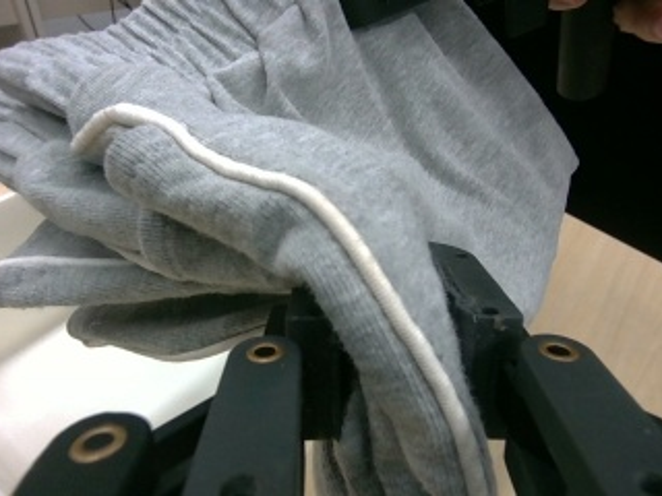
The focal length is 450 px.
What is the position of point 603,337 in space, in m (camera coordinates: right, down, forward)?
(0.221, 0.073, 0.354)

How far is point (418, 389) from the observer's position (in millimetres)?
73

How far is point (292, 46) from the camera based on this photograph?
15.7 centimetres

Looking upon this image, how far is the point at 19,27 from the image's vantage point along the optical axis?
1.44 m

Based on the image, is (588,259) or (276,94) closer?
(276,94)

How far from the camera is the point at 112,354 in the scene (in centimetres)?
28.7

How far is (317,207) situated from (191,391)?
0.771 feet

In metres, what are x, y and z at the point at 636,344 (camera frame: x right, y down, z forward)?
(0.248, 0.078, 0.354)

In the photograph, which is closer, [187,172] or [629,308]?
[187,172]

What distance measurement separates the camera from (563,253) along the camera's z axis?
425 millimetres

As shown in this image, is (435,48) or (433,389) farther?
(435,48)

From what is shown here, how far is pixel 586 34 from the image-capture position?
0.21m

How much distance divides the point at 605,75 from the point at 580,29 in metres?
0.04

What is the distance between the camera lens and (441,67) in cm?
16.7

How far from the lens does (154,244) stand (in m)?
0.10

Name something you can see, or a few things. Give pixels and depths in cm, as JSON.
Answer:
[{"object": "grey fabric", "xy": [323, 207], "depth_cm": 7.8}]

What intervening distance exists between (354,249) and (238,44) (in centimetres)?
11.8

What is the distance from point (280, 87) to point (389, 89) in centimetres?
4.2
